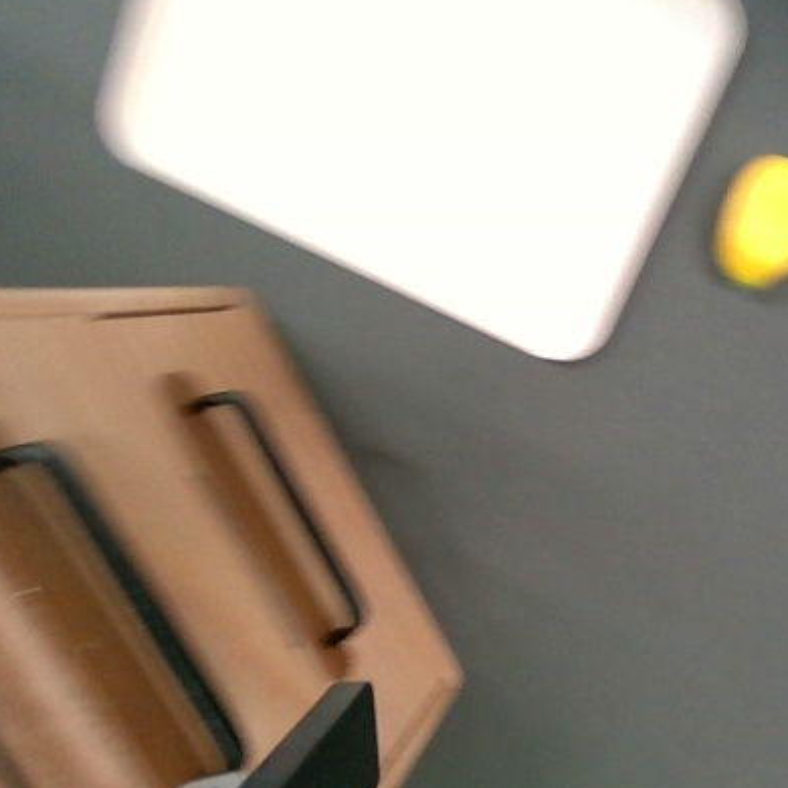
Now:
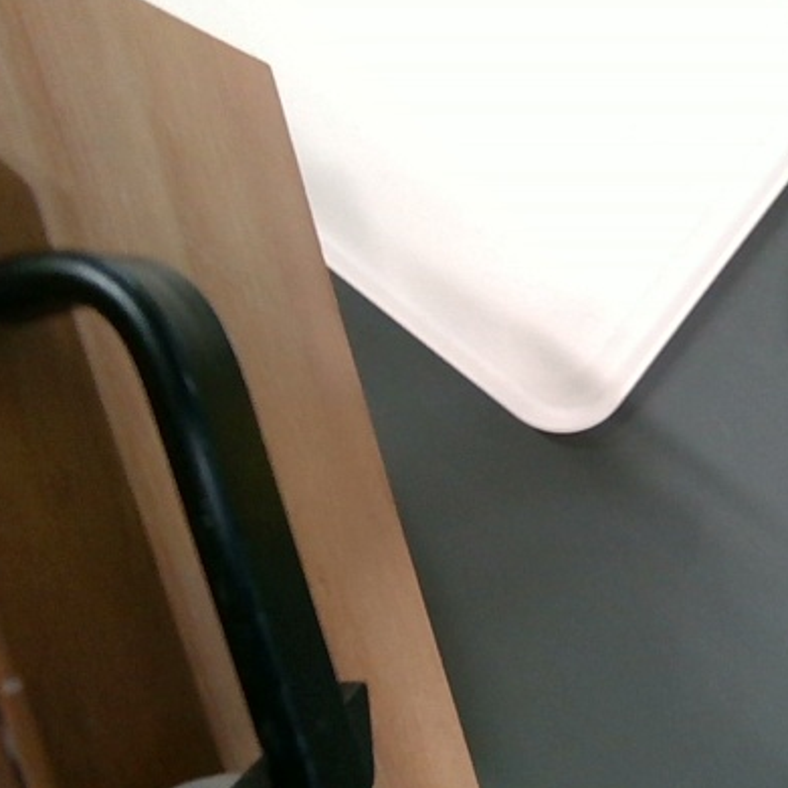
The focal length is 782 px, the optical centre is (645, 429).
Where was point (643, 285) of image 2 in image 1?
[605, 254]
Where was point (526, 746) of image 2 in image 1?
[588, 583]
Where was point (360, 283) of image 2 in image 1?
[418, 290]
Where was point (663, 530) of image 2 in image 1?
[650, 412]
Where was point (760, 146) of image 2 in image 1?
[661, 150]
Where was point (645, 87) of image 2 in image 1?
[581, 127]
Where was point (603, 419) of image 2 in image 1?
[596, 346]
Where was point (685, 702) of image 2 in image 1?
[688, 526]
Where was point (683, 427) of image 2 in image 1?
[649, 341]
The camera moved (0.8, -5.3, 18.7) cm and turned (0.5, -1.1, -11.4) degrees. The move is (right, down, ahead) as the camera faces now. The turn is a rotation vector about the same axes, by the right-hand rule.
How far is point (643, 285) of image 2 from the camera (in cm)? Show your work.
Same point in image 1: (605, 254)
Lens distortion: small
With the camera's turn undone = (605, 254) rotated by (-0.5, 1.1, 11.4) degrees = (655, 258)
Parallax in y = 258 - 285 = -27 px
Pixels from centre = 258 - 429 = -171 px
Depth = (focal length * move down - pixels from centre * move ahead) / parallax = (782 * (-5.3) - (-171) * 18.7) / (-27) = (-4144.6 - (-3197.7)) / (-27) = -946.9 / (-27) = 35.1 cm
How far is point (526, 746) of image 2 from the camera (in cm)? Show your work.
Same point in image 1: (588, 583)
Lens distortion: small
With the camera's turn undone = (588, 583) rotated by (-0.5, 1.1, 11.4) degrees = (573, 577)
Parallax in y = 577 - 746 = -169 px
Pixels from centre = 577 - 429 = 148 px
Depth = (focal length * move down - pixels from centre * move ahead) / parallax = (782 * (-5.3) - 148 * 18.7) / (-169) = (-4144.6 - 2767.6) / (-169) = -6912.2 / (-169) = 40.9 cm
